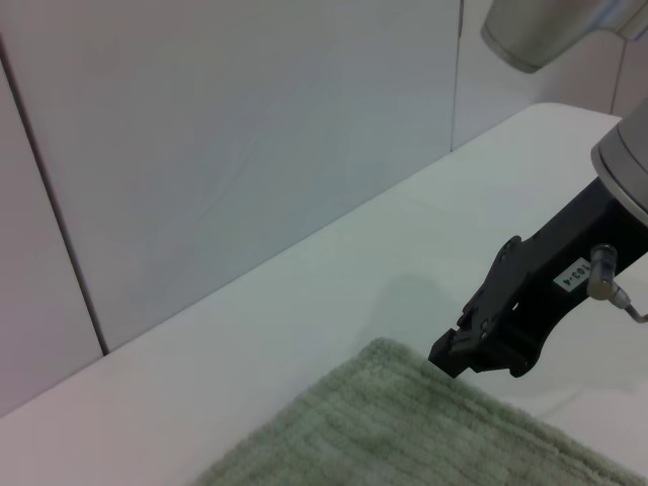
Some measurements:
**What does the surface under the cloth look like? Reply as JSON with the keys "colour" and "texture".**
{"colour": "white", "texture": "smooth"}

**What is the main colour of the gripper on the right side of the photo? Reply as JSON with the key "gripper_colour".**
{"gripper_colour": "black"}

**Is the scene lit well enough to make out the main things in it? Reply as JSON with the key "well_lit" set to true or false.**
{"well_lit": true}

**I'd like the distance from the camera to the towel at [425, 435]. Use cm. Reply in plain English.**
About 33.9 cm from the camera.

**Tell me the distance between the camera and the spot at [222, 131]. Use cm. Reply in plain English.**
Around 41.3 cm.

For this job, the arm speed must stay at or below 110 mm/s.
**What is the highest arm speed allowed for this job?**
110 mm/s

